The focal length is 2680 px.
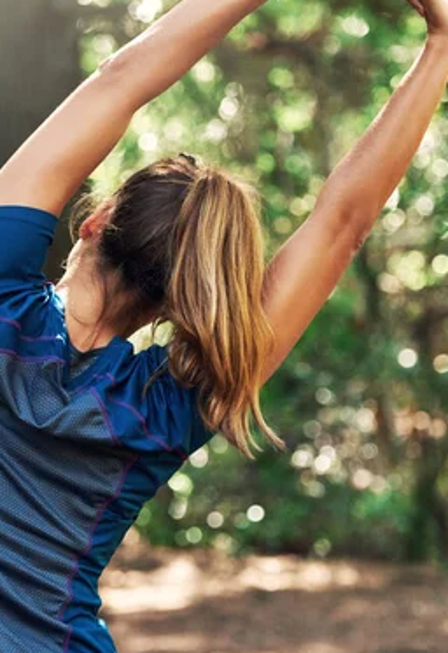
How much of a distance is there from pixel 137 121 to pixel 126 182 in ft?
60.4

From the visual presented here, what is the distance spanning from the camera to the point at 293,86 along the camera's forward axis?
76.0 ft

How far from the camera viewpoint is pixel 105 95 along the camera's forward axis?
13.5 feet

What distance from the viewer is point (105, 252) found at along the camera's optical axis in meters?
4.27

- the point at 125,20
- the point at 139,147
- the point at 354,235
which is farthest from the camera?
the point at 139,147

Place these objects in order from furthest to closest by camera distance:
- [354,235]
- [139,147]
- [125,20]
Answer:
[139,147] → [125,20] → [354,235]

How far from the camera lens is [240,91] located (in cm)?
2100

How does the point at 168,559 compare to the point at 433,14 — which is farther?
the point at 168,559

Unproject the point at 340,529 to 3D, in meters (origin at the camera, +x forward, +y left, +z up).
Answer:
(22.58, -0.98, -1.71)

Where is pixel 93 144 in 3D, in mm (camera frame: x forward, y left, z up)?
(4072, 198, 277)

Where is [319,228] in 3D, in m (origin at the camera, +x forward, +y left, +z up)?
(4.62, -0.16, 0.17)

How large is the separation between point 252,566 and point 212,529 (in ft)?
4.19

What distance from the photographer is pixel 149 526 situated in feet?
81.7

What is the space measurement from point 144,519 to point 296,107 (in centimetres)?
423

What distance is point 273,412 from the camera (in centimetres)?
2090

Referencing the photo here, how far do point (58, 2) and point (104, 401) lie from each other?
18.5 feet

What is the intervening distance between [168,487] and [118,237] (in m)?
20.7

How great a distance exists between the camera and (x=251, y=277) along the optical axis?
414cm

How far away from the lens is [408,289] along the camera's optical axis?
2334 cm

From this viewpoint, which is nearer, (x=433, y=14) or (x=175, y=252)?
(x=175, y=252)

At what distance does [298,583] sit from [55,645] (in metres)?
16.6

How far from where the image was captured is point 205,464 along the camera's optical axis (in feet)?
75.9

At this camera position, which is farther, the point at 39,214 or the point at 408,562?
the point at 408,562
